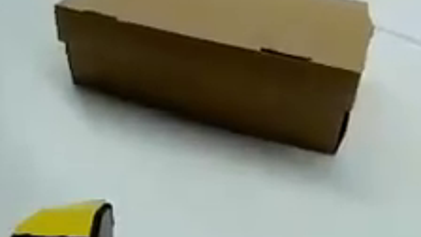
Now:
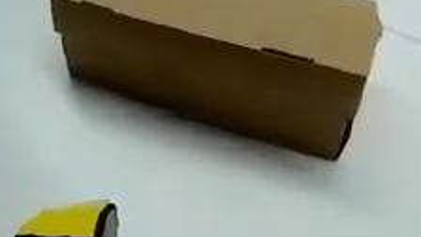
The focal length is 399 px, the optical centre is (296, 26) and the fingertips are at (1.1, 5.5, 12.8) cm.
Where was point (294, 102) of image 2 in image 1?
[291, 100]
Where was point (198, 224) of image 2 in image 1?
[204, 219]
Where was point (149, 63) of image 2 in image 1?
[150, 67]
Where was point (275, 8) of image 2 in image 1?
[270, 11]
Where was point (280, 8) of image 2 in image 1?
[275, 11]
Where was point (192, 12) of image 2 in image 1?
[190, 17]
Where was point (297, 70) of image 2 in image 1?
[294, 69]
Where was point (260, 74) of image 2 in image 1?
[257, 74]
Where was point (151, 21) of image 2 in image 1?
[153, 27]
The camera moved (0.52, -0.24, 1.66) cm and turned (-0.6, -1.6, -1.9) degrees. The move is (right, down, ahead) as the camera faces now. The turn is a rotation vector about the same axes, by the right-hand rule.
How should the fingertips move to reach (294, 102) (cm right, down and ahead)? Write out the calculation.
Same point in image 1: (291, 100)
Lens distortion: small
Corrected for the turn = (291, 100) rotated by (0.6, 1.6, 1.9) degrees = (300, 96)
Shift in x = 300 − 294 = 6 px, too small to triangulate
Depth by eye ≈ 31.4 cm
Right of the camera = (x − centre x) × depth / focal length = (294 − 296) × 31.4 / 399 = -0.2 cm
Down from the camera = (y − centre y) × depth / focal length = (102 − 26) × 31.4 / 399 = 6.0 cm
From the fingertips = (right, down, depth) − fingertips = (-0.2, 6.0, 31.4) − (1.1, 5.5, 12.8) = (-1.3, 0.5, 18.6) cm
Between the fingers? no
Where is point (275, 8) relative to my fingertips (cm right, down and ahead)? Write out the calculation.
Same point in image 1: (270, 11)
Lens distortion: small
Corrected for the turn = (270, 11) rotated by (0.6, 1.6, 1.9) degrees = (282, 6)
Shift in x = 282 − 275 = 7 px, too small to triangulate
Depth by eye ≈ 36.2 cm
Right of the camera = (x − centre x) × depth / focal length = (275 − 296) × 36.2 / 399 = -1.9 cm
Down from the camera = (y − centre y) × depth / focal length = (8 − 26) × 36.2 / 399 = -1.6 cm
From the fingertips = (right, down, depth) − fingertips = (-1.9, -1.6, 36.2) − (1.1, 5.5, 12.8) = (-3.0, -7.1, 23.4) cm
Between the fingers? no
